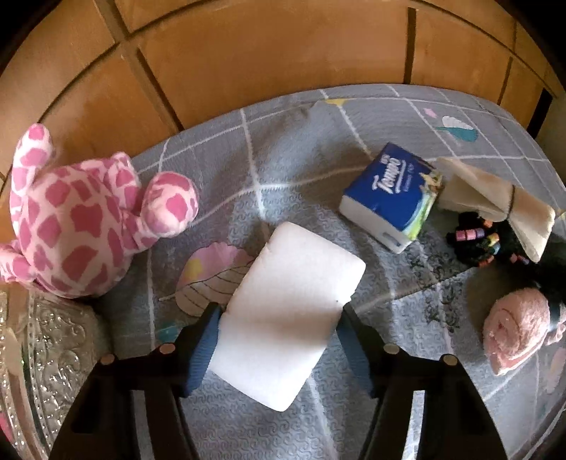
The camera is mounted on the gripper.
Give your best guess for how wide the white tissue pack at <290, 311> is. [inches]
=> Roughly 2.2 in.
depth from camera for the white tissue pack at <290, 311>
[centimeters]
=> Roughly 10.5 cm.
